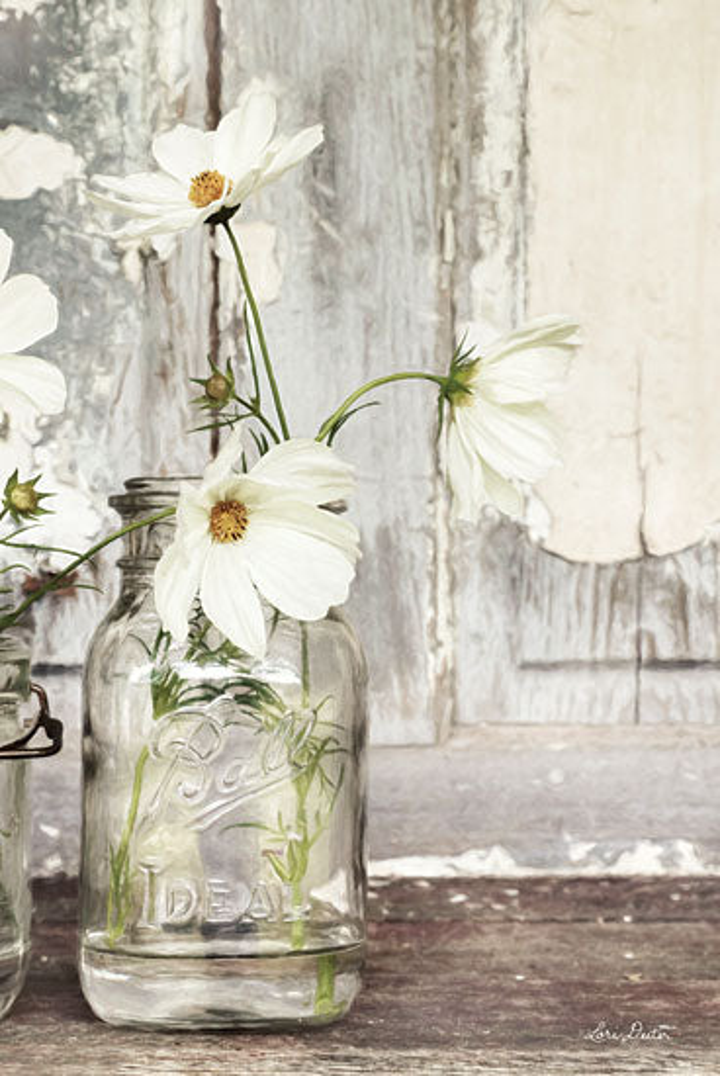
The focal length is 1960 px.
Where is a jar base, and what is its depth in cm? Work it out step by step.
Location: (220, 988)
Edge pixels: (83, 988), (359, 988)
Apparent size = 359 - 83 = 276 px
Physical size ≈ 9.0 cm
Depth = focal length * physical size / apparent size = 1960 * 9.0 / 276 = 63.9 cm
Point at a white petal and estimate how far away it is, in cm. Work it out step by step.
Location: (298, 572)
Edge pixels: (243, 540), (345, 599)
Apparent size = sqrt((345 - 243)^2 + (599 - 540)^2) = 118 px
Physical size ≈ 3.6 cm
Depth = focal length * physical size / apparent size = 1960 * 3.6 / 118 = 59.8 cm
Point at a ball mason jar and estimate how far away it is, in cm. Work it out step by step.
Location: (218, 812)
Edge pixels: (175, 480), (237, 1024)
Apparent size = sqrt((237 - 175)^2 + (1024 - 480)^2) = 548 px
Physical size ≈ 18.2 cm
Depth = focal length * physical size / apparent size = 1960 * 18.2 / 548 = 65.1 cm
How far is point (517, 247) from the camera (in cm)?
82.8
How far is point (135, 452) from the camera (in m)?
0.82
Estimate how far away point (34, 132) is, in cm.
82.5
